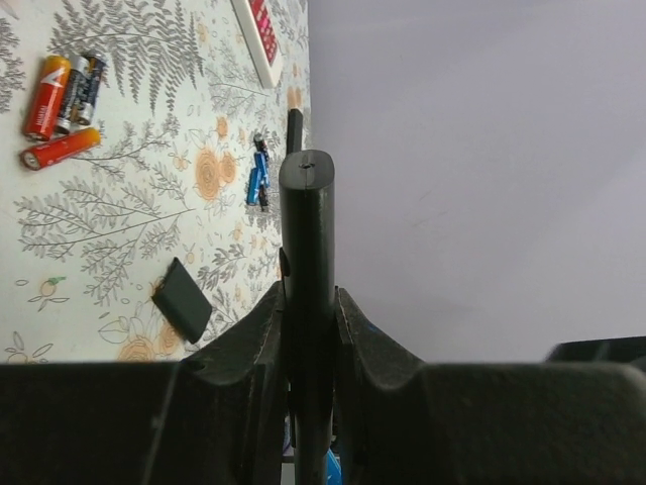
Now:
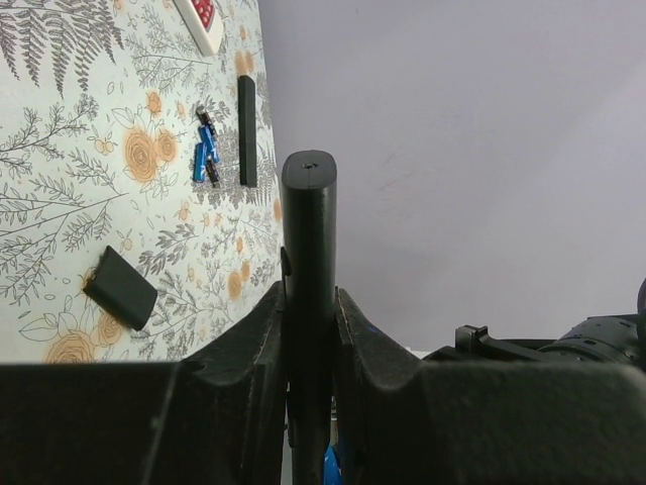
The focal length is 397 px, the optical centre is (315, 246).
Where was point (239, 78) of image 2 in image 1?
[290, 111]
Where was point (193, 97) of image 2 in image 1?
[252, 125]
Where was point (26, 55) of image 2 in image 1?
[131, 75]
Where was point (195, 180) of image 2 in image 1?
[248, 202]
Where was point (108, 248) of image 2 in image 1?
[175, 259]
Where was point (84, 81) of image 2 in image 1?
[171, 102]
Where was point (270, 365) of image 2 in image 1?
on the gripper
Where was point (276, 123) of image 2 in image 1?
hidden
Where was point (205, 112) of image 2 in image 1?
[262, 140]
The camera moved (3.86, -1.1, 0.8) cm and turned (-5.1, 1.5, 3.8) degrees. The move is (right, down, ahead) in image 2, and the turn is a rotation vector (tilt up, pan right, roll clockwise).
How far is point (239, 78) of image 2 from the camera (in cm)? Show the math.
Same point in image 1: (290, 111)
Lens distortion: small
Corrected for the turn = (290, 111) rotated by (5.1, -1.5, -3.8) degrees = (268, 72)
Parallax in x = 268 - 239 = 29 px
Pixels from centre = 268 - 315 = -47 px
Depth = (focal length * move right - pixels from centre * move ahead) / parallax = (397 * 3.86 - (-47) * 0.8) / 29 = (1532.42 - (-37.6)) / 29 = 1570.02 / 29 = 54.1 cm
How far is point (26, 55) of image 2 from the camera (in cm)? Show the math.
Same point in image 1: (131, 75)
Lens distortion: small
Corrected for the turn = (131, 75) rotated by (5.1, -1.5, -3.8) degrees = (97, 43)
Parallax in x = 97 - 26 = 71 px
Pixels from centre = 97 - 315 = -218 px
Depth = (focal length * move right - pixels from centre * move ahead) / parallax = (397 * 3.86 - (-218) * 0.8) / 71 = (1532.42 - (-174.4)) / 71 = 1706.82 / 71 = 24.0 cm
